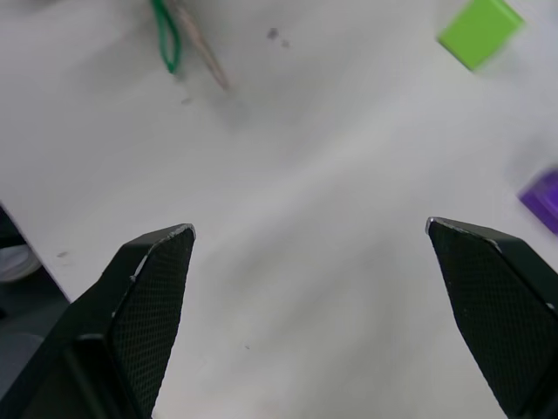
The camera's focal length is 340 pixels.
- If you measured from the camera, would the spot at (x=315, y=216) or the spot at (x=437, y=18) be closer?
- The spot at (x=315, y=216).
- Report the depth difference of the spot at (x=269, y=32) with respect to the spot at (x=344, y=332). In centimeters, please.
- by 4.6 cm
- Could you estimate how far the spot at (x=180, y=50) is from the camera? In centimeters, please.
- Its depth is about 18.2 cm.
- Judging by depth only, is the spot at (x=310, y=197) nearer to the viewer than the spot at (x=336, y=347)?
- no
- Measure how far the spot at (x=437, y=18) and the spot at (x=344, y=332) are from each other. In centimeters, please.
- Close to 19.0 cm.
- Estimate the true distance between the spot at (x=310, y=197) and the spot at (x=269, y=32). In centimeters, please.
- 9.8 cm or so.
- How far is the spot at (x=336, y=347) located from the spot at (x=180, y=50)? In centimeters, please.
- Approximately 16.9 cm.
